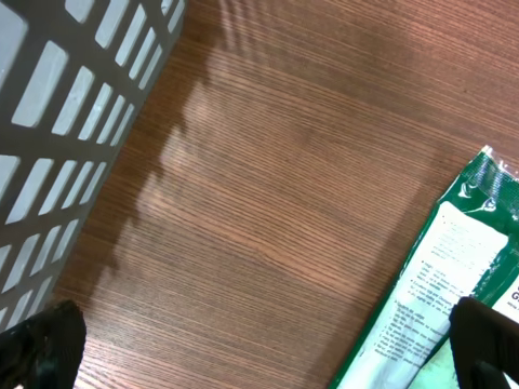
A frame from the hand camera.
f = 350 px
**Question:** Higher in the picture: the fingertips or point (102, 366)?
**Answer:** The fingertips.

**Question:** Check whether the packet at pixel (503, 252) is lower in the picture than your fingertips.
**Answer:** No.

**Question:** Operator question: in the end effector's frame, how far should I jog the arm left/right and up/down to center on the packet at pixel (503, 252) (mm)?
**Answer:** Right by 165 mm / down by 72 mm.

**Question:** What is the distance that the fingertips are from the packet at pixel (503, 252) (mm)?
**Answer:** 224 mm.

